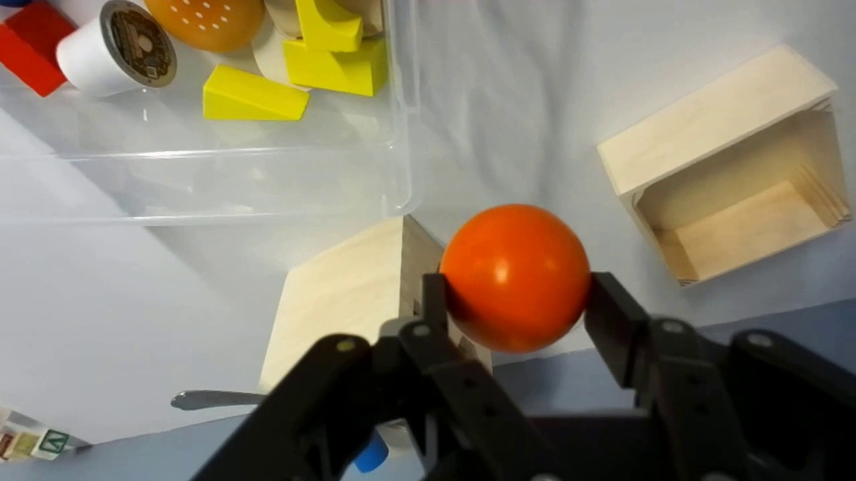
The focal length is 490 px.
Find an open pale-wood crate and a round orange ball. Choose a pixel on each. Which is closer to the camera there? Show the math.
Open pale-wood crate: at (735, 176), depth ≈ 39.5 cm
Round orange ball: at (514, 267), depth ≈ 15.0 cm
Depths: 15.0 < 39.5
Closer to the camera: round orange ball
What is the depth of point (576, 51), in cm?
32.4
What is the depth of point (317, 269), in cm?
43.9
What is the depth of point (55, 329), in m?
0.545
